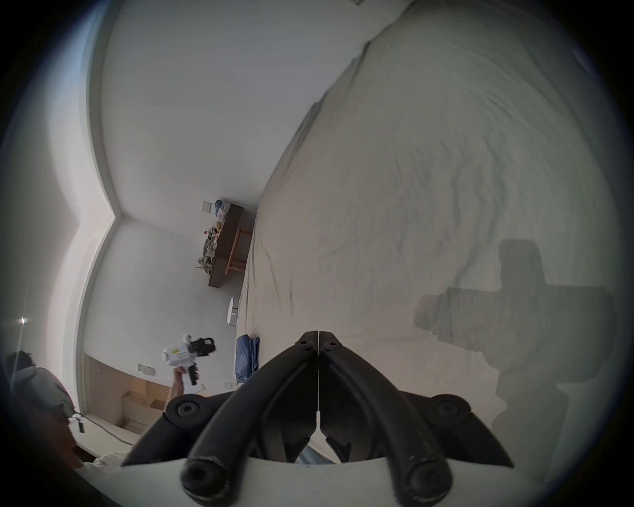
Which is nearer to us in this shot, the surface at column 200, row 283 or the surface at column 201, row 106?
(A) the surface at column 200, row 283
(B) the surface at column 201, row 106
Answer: B
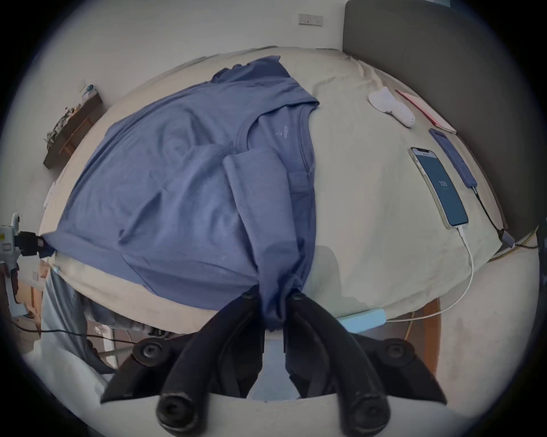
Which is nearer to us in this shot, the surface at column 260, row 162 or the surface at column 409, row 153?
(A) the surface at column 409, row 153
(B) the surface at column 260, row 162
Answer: B
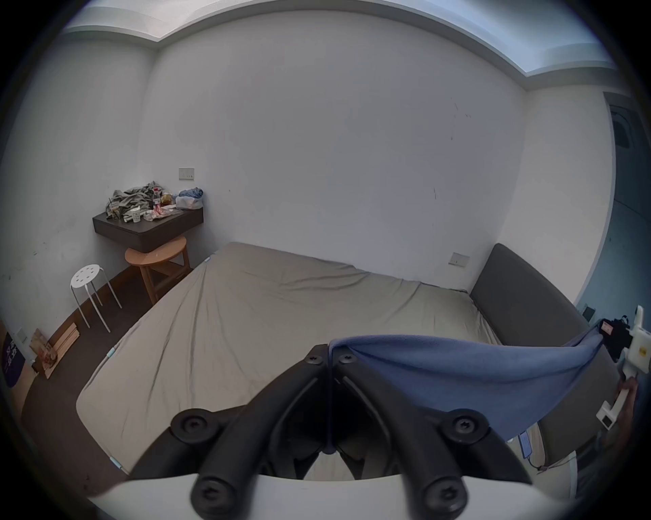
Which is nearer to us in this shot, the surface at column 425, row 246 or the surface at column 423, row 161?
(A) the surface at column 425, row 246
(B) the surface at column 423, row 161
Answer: B
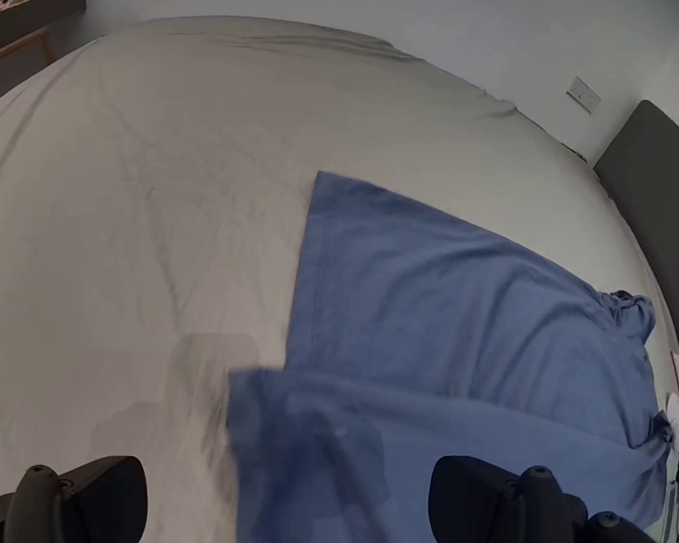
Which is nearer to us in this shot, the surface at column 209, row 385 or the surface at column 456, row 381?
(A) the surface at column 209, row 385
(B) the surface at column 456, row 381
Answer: A
